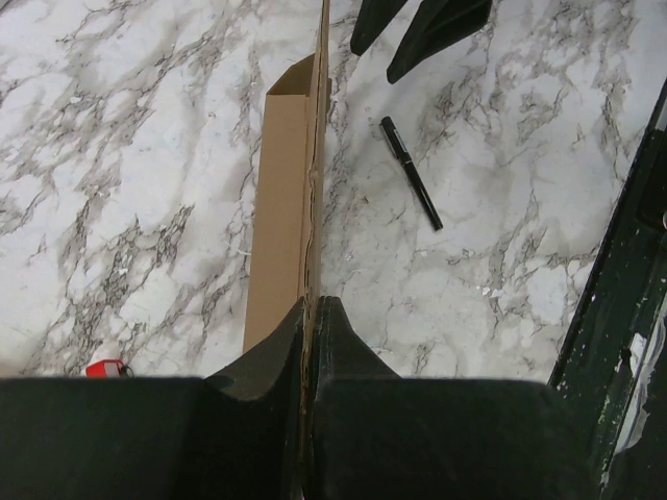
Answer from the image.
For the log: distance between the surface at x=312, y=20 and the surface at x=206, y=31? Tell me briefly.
Around 121 millimeters.

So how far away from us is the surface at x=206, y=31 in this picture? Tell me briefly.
Maybe 461 millimeters.

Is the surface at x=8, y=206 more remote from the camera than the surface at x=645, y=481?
Yes

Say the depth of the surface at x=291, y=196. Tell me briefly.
That's 262 millimeters.

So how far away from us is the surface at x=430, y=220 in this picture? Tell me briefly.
It's 405 millimeters away.

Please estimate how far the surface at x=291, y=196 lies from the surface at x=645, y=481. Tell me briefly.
approx 380 millimeters

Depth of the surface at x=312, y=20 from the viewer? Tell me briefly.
466 millimeters from the camera.

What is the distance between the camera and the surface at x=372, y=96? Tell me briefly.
The surface at x=372, y=96 sits about 441 millimeters away.

